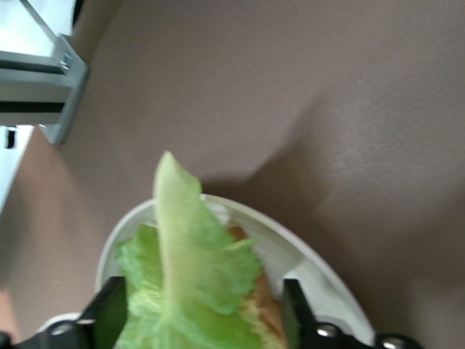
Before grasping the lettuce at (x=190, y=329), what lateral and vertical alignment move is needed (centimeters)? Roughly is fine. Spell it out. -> one centimetre left; two centimetres down
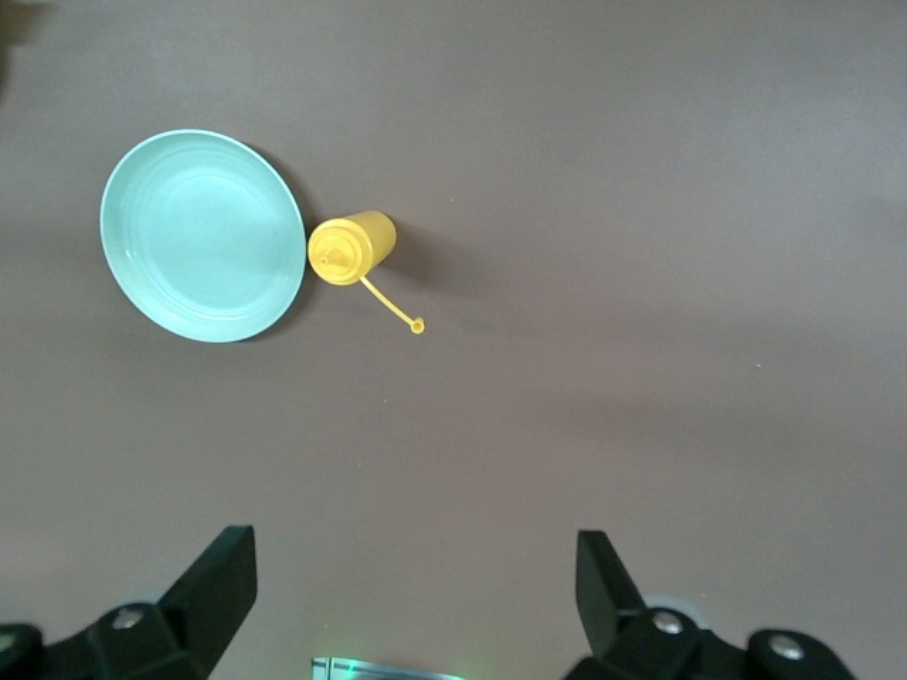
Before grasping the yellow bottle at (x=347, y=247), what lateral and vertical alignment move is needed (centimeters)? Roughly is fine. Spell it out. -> six centimetres left; ten centimetres up
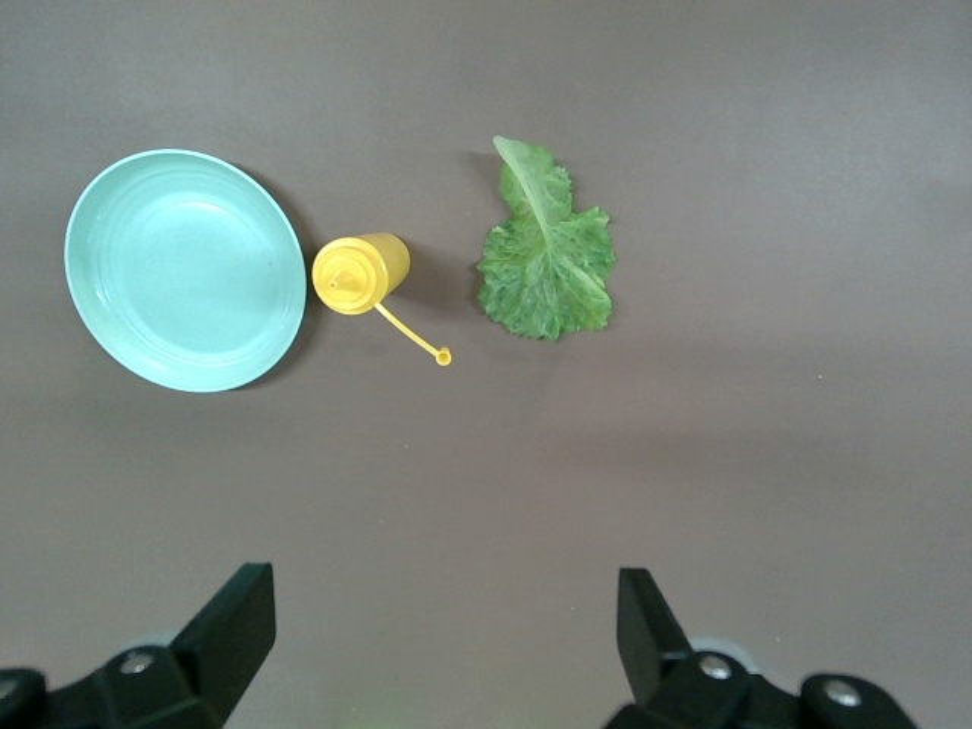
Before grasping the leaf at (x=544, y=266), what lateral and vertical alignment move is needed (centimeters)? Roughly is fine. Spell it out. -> six centimetres right; ten centimetres up
